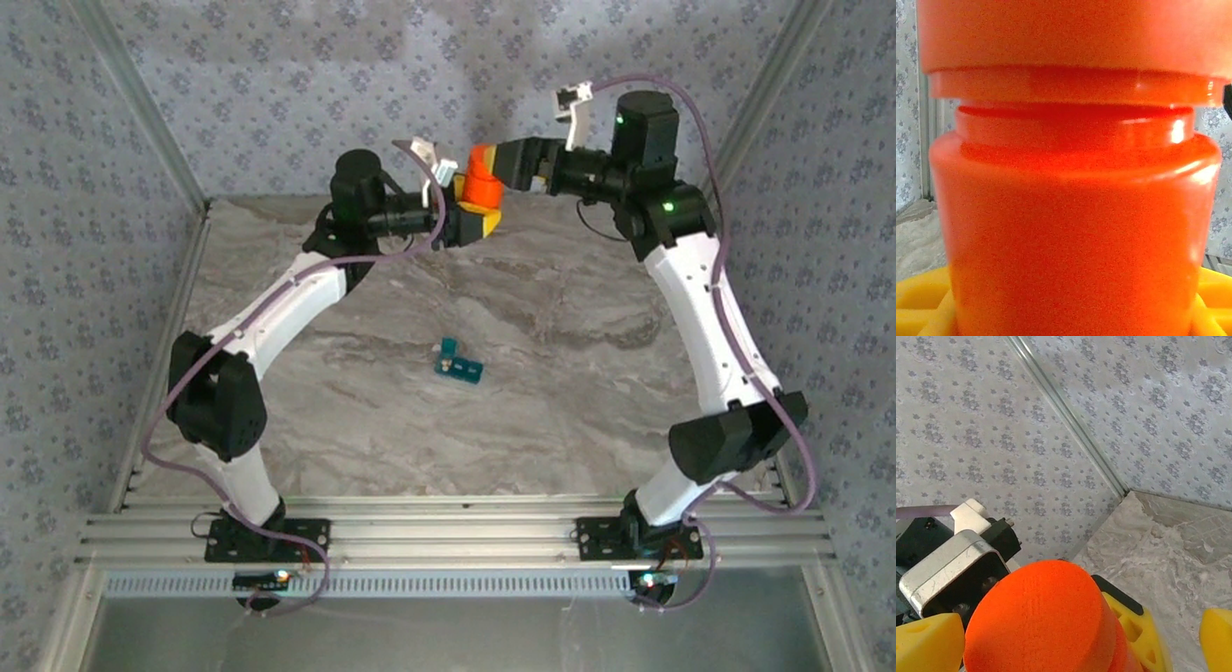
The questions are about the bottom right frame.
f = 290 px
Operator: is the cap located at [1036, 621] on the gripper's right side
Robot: Nope
